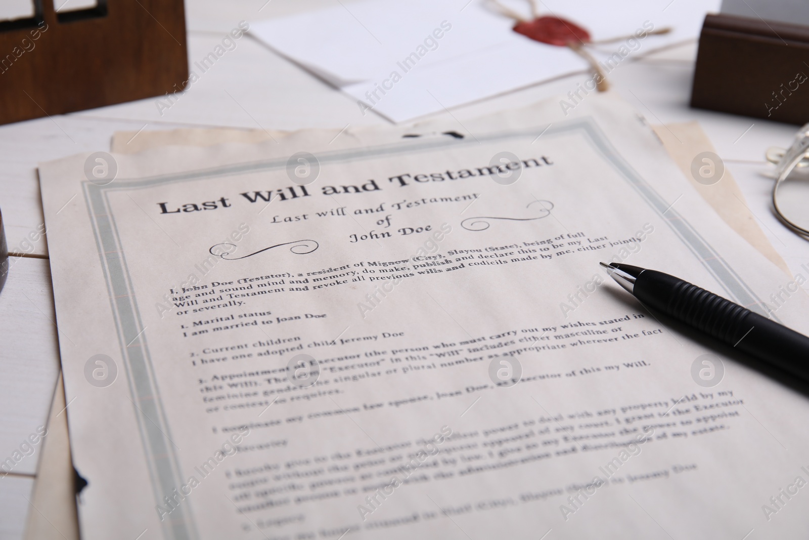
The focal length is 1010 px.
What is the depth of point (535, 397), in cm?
26.6
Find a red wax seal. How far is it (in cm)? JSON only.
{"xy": [552, 31], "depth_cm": 42.5}
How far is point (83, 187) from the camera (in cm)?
32.4
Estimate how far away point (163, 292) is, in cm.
29.0
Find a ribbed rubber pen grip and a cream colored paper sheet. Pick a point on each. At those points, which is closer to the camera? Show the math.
Ribbed rubber pen grip: at (708, 313), depth ≈ 27.9 cm
Cream colored paper sheet: at (673, 141), depth ≈ 36.1 cm
Compare the depths: 27.9 < 36.1
Closer: ribbed rubber pen grip
